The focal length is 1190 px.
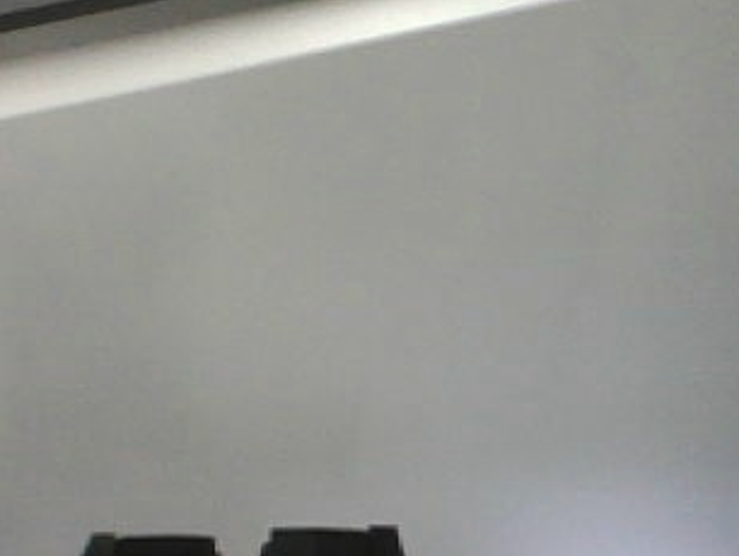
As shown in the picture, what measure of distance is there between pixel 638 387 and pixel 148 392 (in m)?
0.165

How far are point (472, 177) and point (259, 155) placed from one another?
0.063m

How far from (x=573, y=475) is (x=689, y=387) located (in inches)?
1.99

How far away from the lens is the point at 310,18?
320 mm

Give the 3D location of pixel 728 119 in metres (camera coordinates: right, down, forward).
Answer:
(0.101, -0.045, 0.357)

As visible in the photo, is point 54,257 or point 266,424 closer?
point 54,257

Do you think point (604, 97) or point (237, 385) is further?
point (237, 385)

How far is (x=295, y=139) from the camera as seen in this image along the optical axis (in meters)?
0.334

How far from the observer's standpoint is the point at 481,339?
0.389m

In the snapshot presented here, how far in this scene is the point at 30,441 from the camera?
0.382 meters

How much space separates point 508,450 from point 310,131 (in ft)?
0.486

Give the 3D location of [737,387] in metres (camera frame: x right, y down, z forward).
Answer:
(0.124, 0.038, 0.422)

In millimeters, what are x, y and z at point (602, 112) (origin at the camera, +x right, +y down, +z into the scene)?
(65, -46, 348)

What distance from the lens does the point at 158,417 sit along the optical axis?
38.5 cm

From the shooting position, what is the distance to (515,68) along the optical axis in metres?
0.334

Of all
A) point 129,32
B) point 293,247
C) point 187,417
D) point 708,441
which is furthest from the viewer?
point 708,441

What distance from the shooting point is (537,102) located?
34.2 cm

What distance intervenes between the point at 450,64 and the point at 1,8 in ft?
0.393

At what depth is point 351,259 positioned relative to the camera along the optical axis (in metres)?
0.362

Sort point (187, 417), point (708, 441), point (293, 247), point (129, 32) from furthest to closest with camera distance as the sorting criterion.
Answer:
point (708, 441), point (187, 417), point (293, 247), point (129, 32)

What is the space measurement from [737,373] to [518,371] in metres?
0.077

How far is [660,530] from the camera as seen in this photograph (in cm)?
45.9

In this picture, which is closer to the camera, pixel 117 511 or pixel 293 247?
pixel 293 247
